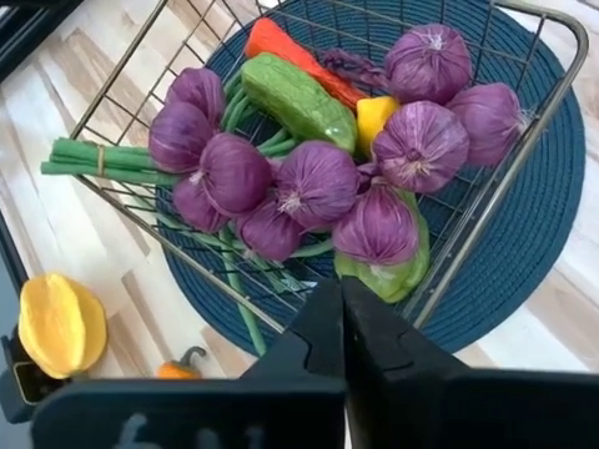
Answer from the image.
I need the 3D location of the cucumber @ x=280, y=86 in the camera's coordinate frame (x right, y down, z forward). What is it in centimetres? [-0.9, -10.6, 30.8]
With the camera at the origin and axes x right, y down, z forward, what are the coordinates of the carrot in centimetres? [-2.0, -15.9, 34.4]
